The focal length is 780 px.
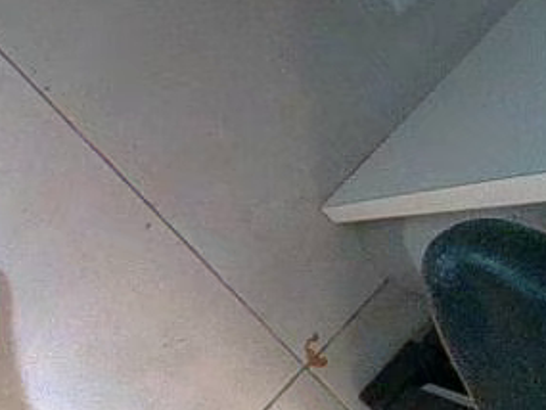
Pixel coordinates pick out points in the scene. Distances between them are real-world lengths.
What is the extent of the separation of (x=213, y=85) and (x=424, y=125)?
0.175 meters

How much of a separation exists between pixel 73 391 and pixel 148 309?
0.091m

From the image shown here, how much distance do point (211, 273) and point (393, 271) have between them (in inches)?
6.15

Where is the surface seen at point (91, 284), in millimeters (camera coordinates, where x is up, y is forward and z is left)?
(-66, 629, 151)

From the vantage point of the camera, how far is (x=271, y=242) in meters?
0.674

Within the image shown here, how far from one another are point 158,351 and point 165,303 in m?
0.040

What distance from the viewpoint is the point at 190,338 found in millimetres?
653

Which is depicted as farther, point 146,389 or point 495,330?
point 146,389

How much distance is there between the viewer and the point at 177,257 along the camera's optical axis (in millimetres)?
650

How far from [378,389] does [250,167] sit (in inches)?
8.47

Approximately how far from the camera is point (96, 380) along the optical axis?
629 millimetres

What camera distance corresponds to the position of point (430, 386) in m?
0.636

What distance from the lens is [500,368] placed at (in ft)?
0.303

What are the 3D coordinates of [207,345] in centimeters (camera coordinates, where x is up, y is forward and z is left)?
(-11.8, 65.6, 5.7)

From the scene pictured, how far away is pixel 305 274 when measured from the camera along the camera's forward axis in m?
0.682

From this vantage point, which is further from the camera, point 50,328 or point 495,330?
point 50,328

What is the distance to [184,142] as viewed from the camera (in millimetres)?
653

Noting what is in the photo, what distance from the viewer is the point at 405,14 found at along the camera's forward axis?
0.710 meters

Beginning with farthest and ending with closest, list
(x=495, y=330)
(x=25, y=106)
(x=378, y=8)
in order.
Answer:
1. (x=378, y=8)
2. (x=25, y=106)
3. (x=495, y=330)

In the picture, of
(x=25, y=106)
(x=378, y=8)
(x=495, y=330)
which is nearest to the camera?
(x=495, y=330)

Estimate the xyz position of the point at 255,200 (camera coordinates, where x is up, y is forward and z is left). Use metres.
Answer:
(0.004, 0.670, 0.017)

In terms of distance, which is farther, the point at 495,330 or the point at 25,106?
the point at 25,106

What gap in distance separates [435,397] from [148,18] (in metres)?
0.376
